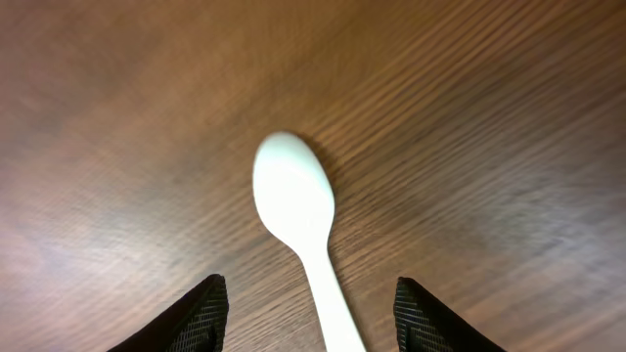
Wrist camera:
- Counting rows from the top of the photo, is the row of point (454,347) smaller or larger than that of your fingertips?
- The row number is larger for point (454,347).
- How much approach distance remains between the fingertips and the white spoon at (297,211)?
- It's 50mm.
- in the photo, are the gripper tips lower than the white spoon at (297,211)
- Yes.
